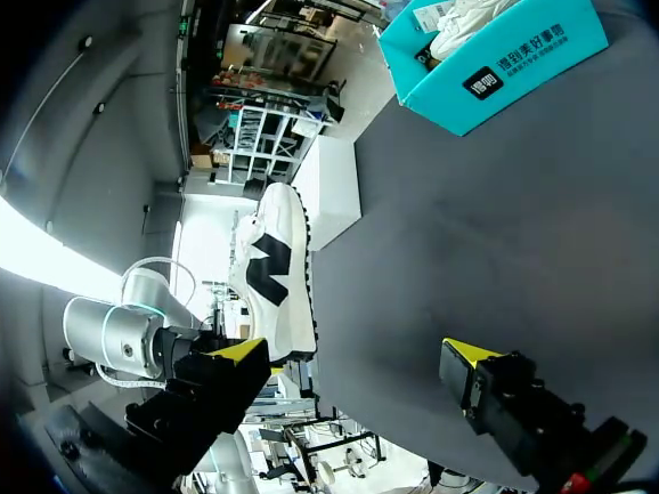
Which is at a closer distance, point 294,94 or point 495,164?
point 495,164

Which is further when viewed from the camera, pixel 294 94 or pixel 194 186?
pixel 194 186

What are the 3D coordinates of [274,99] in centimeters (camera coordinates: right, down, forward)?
(-82.8, -205.9, 285.5)

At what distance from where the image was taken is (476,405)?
59 millimetres

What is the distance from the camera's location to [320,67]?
4.210 meters

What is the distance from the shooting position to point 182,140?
3.830m

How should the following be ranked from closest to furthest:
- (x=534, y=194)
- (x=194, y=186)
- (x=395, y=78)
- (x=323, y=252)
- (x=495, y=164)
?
(x=534, y=194), (x=495, y=164), (x=395, y=78), (x=323, y=252), (x=194, y=186)

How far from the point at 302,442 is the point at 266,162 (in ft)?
18.699

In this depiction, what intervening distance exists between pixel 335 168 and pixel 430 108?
448mm

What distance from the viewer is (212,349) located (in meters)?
0.278

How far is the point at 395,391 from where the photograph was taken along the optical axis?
0.503 meters

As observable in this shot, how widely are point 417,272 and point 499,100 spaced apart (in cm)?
38.4

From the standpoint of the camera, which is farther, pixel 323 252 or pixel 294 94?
pixel 294 94

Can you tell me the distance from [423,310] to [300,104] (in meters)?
3.460

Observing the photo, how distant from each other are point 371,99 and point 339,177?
2153 mm

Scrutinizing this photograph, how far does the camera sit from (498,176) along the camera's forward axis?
31.0 centimetres

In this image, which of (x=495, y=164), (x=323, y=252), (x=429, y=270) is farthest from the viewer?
(x=323, y=252)

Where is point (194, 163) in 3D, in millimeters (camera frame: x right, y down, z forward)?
(-2949, -1789, 4359)

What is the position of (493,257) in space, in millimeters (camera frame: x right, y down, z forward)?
(260, 15, 318)

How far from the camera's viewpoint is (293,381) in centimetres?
143.5

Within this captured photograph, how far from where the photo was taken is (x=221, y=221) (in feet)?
15.157

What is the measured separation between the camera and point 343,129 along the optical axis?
115.12 inches

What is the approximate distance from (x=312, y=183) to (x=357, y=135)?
211.4cm
